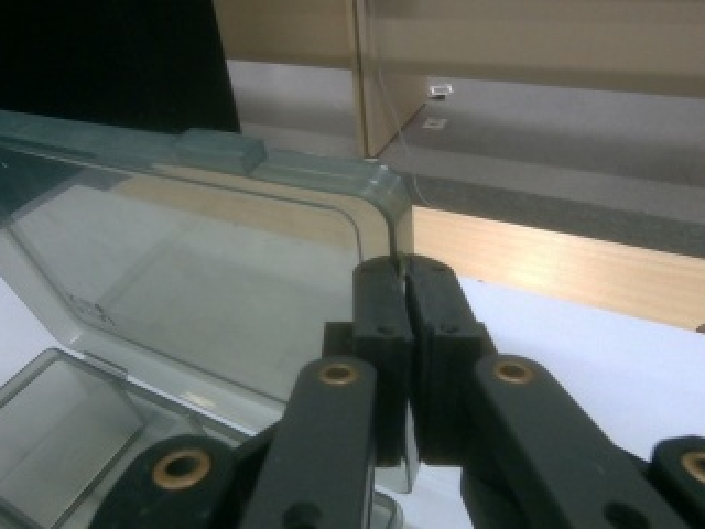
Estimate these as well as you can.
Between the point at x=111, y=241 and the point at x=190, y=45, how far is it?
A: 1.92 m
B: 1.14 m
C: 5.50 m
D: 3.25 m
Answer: B
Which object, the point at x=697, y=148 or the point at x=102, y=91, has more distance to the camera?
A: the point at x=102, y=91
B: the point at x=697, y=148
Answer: B
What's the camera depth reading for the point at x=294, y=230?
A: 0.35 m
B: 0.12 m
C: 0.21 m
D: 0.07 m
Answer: B
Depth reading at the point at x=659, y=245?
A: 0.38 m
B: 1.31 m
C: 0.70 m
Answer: B
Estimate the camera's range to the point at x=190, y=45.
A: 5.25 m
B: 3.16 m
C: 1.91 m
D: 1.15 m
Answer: D
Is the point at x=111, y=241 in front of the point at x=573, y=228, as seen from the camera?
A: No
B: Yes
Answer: B
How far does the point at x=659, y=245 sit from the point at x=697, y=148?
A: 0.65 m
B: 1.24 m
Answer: A
